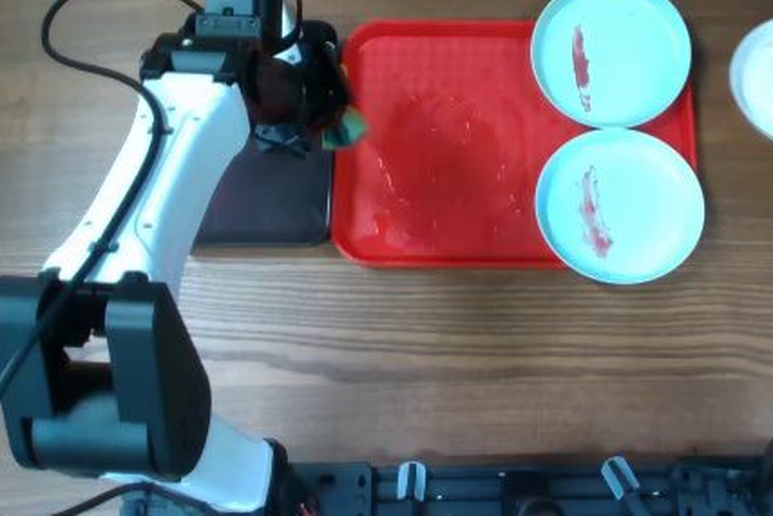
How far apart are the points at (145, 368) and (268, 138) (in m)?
0.365
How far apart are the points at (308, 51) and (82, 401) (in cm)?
39.3
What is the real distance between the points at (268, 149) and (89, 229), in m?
0.307
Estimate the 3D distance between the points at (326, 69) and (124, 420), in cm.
38.8
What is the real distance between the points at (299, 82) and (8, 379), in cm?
35.4
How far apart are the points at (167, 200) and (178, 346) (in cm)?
8.8
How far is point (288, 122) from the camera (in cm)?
72.7
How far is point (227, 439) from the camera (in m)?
0.601
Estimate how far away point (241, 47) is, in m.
0.582
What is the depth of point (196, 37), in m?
0.593
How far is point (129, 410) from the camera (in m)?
0.438
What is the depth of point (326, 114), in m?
0.752
